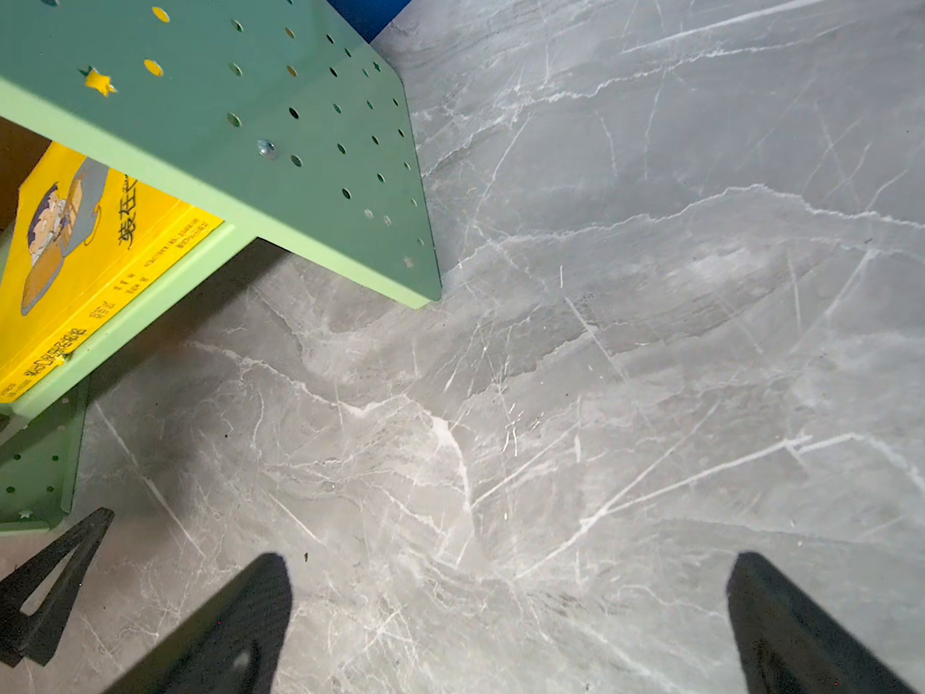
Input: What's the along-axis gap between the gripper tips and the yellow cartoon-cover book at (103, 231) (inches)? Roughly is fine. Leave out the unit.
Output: 6
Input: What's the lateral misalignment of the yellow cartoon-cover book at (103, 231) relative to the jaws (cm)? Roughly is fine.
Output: left by 19
